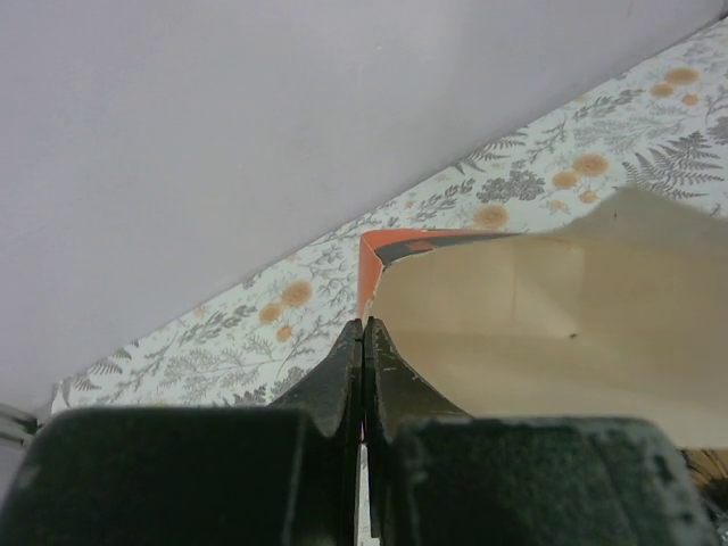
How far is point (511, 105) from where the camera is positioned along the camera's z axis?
0.615 metres

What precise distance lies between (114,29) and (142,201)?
0.167m

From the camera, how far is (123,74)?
1.273 ft

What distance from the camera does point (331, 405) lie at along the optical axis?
0.259 feet

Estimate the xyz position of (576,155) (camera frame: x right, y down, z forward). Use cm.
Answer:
(26.9, -15.6, 58.1)

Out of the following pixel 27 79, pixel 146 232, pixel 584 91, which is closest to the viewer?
pixel 27 79

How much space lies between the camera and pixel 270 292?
0.575 metres

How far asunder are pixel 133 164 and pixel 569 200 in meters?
0.489

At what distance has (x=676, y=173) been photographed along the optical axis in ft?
1.723

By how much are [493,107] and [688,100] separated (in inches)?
10.20

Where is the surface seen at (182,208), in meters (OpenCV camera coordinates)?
(-0.210, -0.073, 0.496)

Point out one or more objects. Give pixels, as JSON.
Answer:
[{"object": "orange carton", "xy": [546, 331]}]

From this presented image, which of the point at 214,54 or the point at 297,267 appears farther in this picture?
the point at 297,267

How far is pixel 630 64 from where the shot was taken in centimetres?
66.0

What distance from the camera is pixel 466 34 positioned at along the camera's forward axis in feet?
1.693

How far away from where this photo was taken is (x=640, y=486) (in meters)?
0.030

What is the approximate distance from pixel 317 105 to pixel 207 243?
21.1 cm
